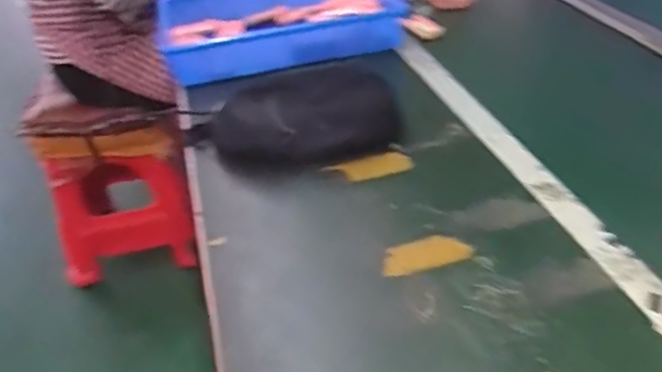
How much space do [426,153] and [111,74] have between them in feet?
3.224

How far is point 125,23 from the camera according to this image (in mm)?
1398

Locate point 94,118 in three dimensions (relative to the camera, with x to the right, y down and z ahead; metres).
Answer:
(-0.595, -0.171, 1.512)

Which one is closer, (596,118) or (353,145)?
(353,145)

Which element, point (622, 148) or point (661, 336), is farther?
point (622, 148)

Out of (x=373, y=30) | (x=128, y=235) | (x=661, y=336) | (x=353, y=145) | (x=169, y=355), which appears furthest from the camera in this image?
(x=128, y=235)

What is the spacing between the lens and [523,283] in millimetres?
611

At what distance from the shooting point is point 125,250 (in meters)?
1.660

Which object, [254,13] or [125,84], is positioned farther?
[125,84]

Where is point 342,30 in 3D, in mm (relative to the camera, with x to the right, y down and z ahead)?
(22, -287, 1109)

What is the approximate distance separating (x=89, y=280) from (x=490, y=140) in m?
1.256

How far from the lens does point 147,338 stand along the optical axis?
1.492 meters

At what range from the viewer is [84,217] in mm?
1598

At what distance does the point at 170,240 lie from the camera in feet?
5.502

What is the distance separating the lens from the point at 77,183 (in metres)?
1.546

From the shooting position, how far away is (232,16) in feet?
4.283

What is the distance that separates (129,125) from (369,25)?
73.7 cm

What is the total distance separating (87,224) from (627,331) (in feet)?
4.603

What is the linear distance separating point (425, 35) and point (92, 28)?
0.765m

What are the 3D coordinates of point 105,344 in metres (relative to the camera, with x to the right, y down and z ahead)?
(-0.539, 0.379, 1.438)

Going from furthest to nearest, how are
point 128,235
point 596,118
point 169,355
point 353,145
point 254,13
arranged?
1. point 128,235
2. point 169,355
3. point 254,13
4. point 596,118
5. point 353,145

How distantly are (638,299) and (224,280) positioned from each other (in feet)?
1.360

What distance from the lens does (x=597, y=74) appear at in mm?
915
